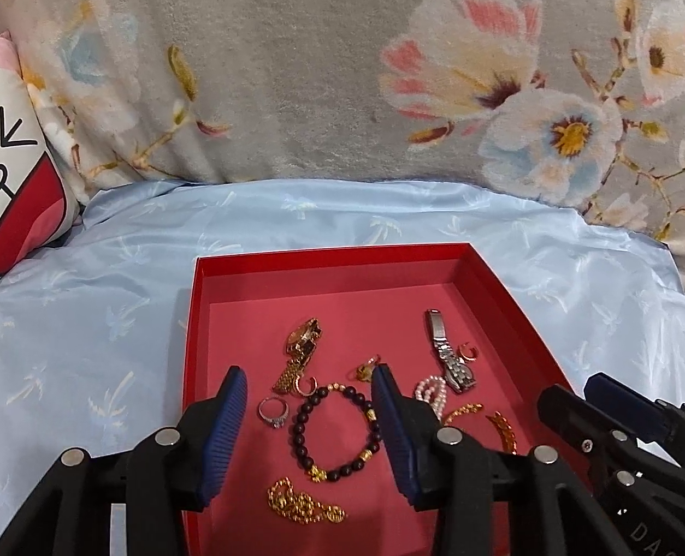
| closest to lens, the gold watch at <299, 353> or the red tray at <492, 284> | The gold watch. |
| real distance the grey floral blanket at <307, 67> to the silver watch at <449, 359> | 12.2 inches. |
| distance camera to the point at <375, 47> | 11.1 inches. |
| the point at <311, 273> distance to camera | 10.9 inches. |
